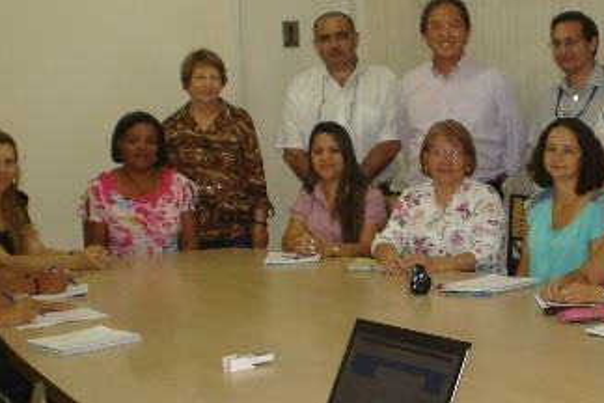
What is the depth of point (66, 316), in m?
3.945
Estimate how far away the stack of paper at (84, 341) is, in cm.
356.8
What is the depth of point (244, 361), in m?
3.246
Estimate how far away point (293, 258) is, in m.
5.051
